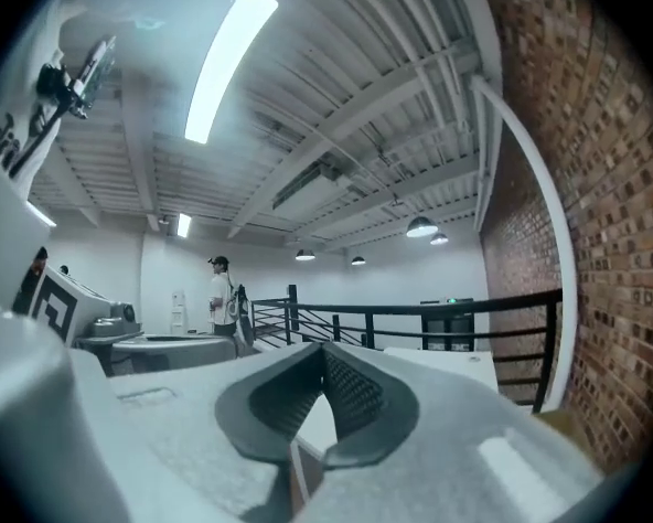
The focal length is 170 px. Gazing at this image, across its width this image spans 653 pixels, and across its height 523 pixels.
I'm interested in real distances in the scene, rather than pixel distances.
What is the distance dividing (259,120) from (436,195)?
4.016 m

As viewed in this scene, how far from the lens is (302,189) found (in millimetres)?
2479

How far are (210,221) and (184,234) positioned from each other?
1.125 meters

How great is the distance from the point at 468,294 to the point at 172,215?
8.957 meters

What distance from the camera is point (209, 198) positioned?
111.65 inches

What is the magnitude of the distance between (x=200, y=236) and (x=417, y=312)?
16.477 ft

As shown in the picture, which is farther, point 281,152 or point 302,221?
point 302,221

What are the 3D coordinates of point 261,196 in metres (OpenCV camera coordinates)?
(-1.107, -1.108, 2.640)

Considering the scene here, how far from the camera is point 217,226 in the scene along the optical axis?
420.6cm

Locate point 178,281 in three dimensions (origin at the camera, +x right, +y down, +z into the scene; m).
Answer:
(-3.686, 0.522, 3.311)

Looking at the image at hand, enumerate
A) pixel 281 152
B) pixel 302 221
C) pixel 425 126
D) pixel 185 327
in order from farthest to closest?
pixel 302 221 > pixel 185 327 > pixel 281 152 > pixel 425 126

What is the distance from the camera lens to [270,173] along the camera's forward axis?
2.427 m

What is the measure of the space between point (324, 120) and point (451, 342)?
7.468 meters

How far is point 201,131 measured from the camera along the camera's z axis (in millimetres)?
923

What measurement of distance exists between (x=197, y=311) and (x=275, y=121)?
443.0 cm

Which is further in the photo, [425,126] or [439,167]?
[439,167]

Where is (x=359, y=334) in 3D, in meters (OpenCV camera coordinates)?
(1.297, 2.923, 6.280)

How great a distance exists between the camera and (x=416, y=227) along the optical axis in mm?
2383

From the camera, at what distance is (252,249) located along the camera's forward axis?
4.883m

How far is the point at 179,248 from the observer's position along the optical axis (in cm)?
342.3

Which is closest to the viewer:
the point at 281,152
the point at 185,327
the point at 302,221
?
the point at 281,152

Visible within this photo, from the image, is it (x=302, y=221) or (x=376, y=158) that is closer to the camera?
(x=376, y=158)

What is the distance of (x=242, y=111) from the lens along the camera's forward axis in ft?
4.318
